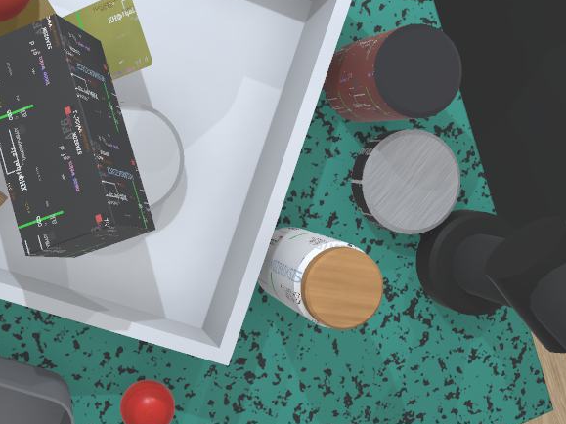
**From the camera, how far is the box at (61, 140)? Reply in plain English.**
Measured from the camera, the box at (61, 140) is 55.5 cm away.

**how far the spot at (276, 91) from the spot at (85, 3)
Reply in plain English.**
The actual distance between the spot at (276, 91) and the spot at (85, 3) is close to 16.4 cm.

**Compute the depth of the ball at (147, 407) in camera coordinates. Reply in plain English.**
Looking through the camera, the ball at (147, 407) is about 68.7 cm away.

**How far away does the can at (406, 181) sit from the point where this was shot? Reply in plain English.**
The distance from the camera to the can at (406, 181) is 73.7 cm.

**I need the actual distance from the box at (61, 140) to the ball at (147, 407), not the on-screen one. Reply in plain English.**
The box at (61, 140) and the ball at (147, 407) sit about 23.6 cm from each other.

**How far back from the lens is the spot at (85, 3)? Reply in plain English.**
Looking through the camera, the spot at (85, 3) is about 69.2 cm away.

